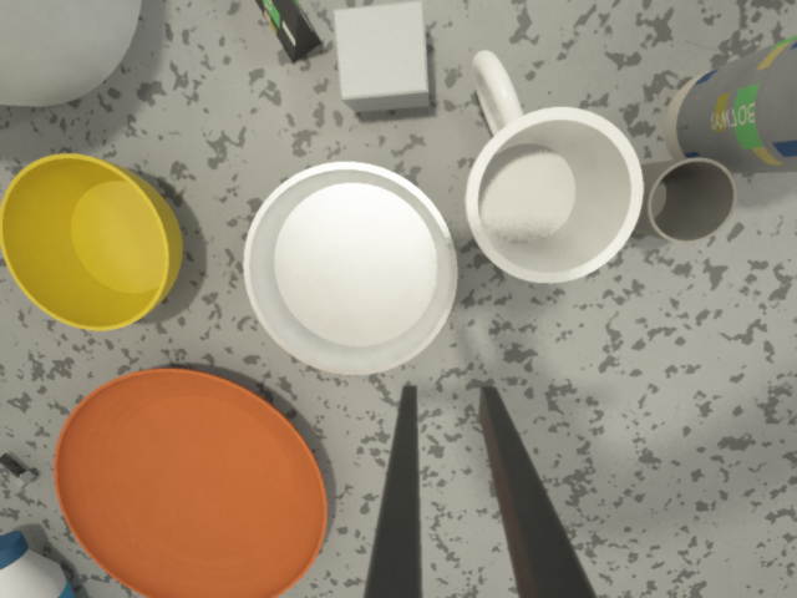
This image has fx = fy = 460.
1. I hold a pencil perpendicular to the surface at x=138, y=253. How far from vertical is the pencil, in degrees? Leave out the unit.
0
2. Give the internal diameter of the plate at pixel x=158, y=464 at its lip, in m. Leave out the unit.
0.20
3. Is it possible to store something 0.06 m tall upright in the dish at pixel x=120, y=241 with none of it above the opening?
no
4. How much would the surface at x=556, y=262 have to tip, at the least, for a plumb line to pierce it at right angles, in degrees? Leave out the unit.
87
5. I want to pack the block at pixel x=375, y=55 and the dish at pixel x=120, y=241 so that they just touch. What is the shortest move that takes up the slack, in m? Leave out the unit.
0.12
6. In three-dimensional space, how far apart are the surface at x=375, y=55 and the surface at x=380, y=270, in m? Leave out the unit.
0.13
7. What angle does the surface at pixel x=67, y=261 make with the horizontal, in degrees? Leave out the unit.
62
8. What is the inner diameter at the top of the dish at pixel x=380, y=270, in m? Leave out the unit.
0.12
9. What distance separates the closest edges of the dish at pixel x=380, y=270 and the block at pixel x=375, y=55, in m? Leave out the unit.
0.03
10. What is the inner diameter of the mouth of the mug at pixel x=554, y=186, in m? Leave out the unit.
0.07
